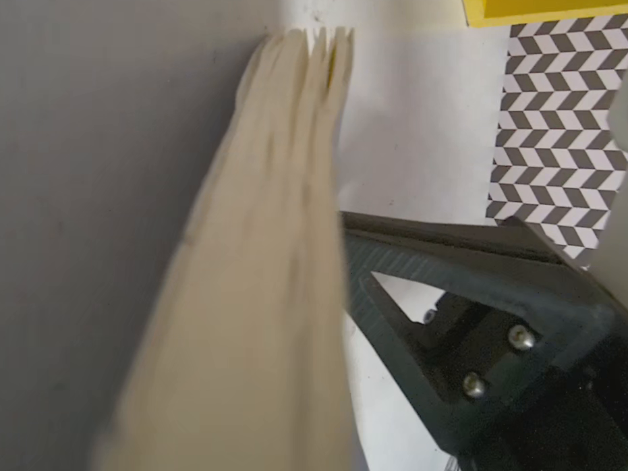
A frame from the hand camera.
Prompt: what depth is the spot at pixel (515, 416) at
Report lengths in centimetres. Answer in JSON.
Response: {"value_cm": 16.1}

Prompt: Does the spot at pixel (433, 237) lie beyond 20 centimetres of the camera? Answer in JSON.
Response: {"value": false}

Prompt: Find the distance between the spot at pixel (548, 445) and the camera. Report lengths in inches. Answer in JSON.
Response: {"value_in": 6.1}

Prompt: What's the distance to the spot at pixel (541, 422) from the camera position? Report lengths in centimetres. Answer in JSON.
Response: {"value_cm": 15.9}

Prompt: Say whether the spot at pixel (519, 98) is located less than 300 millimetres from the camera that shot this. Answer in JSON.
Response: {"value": false}

